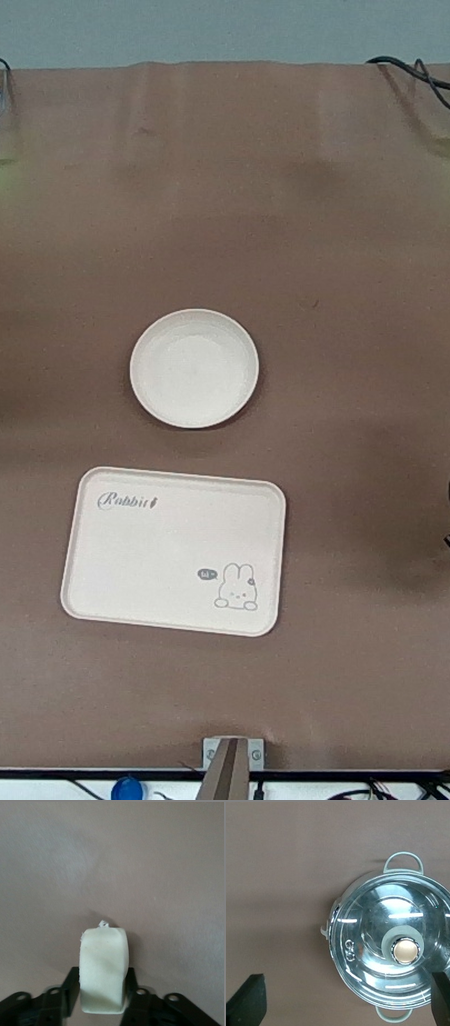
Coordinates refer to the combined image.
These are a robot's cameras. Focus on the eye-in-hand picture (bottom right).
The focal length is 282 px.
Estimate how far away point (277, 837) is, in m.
0.60
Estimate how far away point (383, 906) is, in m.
0.59
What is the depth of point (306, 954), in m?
0.61
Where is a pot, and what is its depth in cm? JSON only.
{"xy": [399, 946], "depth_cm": 43.8}
